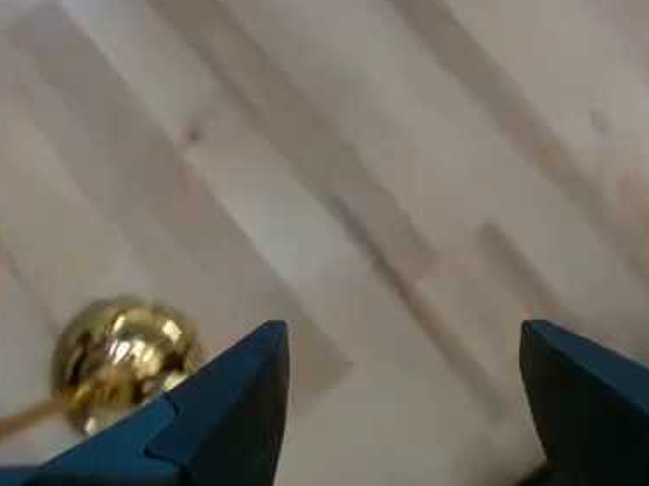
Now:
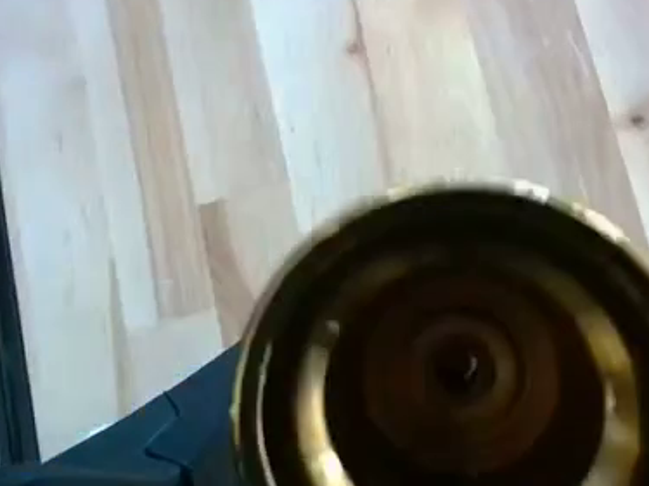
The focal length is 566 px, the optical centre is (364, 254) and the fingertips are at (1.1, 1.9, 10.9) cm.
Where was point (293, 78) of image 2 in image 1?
out of view
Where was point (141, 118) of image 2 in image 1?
out of view
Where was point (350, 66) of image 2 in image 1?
out of view
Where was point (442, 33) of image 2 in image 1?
[10, 132]
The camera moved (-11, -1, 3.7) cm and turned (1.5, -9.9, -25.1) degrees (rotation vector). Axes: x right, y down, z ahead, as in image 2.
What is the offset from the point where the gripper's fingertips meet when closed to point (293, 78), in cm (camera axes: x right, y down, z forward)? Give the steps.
Same point in image 1: out of view, so can't triangulate
Depth by eye ~ 24.5 cm
Right of the camera = (x - centre x) * depth / focal length = (293 - 364) * 24.5 / 566 = -3.1 cm
Down from the camera = (y - centre y) * depth / focal length = (78 - 254) * 24.5 / 566 = -7.6 cm
Offset = (right, down, depth) - fingertips = (-3.1, -7.6, 24.5) - (1.1, 1.9, 10.9) = (-4.2, -9.5, 13.6) cm
Would the fingertips close on that exact spot? no
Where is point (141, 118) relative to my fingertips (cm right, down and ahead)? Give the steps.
Same point in image 1: out of view, so can't triangulate
Depth by eye ~ 25.6 cm
Right of the camera = (x - centre x) * depth / focal length = (141 - 364) * 25.6 / 566 = -10.1 cm
Down from the camera = (y - centre y) * depth / focal length = (118 - 254) * 25.6 / 566 = -6.2 cm
Offset = (right, down, depth) - fingertips = (-10.1, -6.2, 25.6) - (1.1, 1.9, 10.9) = (-11.2, -8.1, 14.7) cm
Would the fingertips close on that exact spot? no
